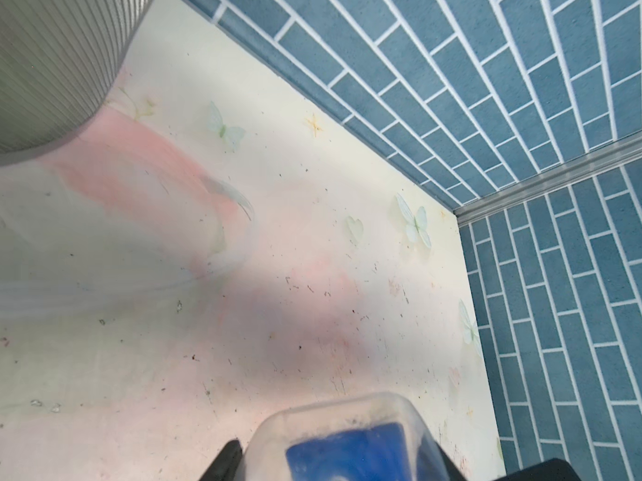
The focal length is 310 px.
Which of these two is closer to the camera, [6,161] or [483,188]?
[6,161]

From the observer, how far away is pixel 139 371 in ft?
0.65

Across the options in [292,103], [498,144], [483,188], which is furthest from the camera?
[483,188]

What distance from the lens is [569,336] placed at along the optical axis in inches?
22.90

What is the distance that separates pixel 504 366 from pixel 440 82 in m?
0.55

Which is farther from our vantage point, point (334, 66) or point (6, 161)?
point (334, 66)

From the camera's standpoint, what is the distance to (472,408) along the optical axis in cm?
51.6

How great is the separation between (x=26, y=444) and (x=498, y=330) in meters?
0.77

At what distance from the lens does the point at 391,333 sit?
16.12 inches

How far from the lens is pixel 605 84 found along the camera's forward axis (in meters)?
0.48

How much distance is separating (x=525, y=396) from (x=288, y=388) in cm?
58.7

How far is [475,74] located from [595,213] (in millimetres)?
395

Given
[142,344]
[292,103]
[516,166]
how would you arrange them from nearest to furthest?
[142,344], [292,103], [516,166]

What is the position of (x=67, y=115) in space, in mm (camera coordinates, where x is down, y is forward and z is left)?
(-67, 193, 146)

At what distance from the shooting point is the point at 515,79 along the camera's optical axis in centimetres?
46.7

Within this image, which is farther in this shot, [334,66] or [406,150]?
[406,150]

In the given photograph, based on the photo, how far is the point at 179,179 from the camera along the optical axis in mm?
267

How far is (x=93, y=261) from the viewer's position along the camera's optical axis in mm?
204

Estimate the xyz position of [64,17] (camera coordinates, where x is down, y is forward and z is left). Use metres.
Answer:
(-0.079, 0.132, 0.098)

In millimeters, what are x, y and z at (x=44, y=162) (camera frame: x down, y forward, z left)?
(-45, 206, 172)

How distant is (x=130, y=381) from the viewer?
194mm

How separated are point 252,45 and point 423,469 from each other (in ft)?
1.50

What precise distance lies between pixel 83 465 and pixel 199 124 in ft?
0.83
